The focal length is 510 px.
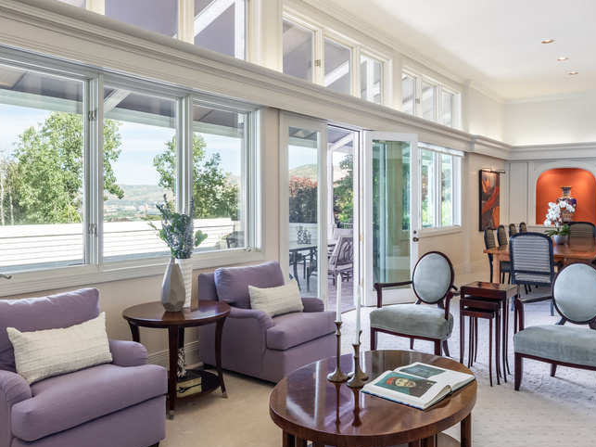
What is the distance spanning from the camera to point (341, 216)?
10667 mm

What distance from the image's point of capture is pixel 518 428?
3.13 m

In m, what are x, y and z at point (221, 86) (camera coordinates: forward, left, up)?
(4.42, 0.67, 1.20)

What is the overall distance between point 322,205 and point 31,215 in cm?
309

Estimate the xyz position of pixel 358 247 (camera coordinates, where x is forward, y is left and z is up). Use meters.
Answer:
(6.51, -0.78, -0.30)

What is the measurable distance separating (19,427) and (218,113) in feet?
10.2

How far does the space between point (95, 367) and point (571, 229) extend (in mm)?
8350

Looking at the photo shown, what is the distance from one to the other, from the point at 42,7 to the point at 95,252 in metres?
1.69

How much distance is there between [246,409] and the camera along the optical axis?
3519 millimetres

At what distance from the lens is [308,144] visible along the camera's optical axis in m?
5.62

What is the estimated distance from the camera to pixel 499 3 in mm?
5533

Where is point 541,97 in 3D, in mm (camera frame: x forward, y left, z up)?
(10663, -5281, 2721)

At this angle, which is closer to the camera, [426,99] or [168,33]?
[168,33]

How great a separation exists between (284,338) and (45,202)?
6.33 ft

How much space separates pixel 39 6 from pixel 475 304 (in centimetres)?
368

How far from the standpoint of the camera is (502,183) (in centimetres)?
1116

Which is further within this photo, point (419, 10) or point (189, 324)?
point (419, 10)

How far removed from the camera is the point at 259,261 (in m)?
5.03

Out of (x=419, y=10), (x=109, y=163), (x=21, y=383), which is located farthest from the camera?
(x=419, y=10)

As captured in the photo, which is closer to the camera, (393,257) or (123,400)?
(123,400)

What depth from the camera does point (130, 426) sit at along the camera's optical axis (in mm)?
2784

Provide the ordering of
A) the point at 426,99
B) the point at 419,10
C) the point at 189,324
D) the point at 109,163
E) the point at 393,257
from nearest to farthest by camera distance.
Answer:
the point at 189,324 < the point at 109,163 < the point at 419,10 < the point at 393,257 < the point at 426,99

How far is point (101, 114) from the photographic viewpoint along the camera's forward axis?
3825 mm
